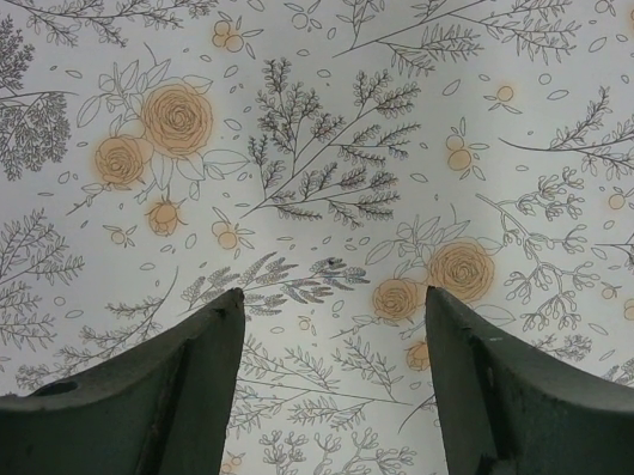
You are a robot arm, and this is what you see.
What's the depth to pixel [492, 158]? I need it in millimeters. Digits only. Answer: 255
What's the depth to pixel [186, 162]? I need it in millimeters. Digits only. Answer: 264
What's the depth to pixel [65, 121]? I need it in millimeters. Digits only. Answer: 263
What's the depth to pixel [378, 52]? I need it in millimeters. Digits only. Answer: 247
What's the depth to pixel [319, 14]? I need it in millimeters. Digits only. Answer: 245
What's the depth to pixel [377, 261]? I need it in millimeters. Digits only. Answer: 271
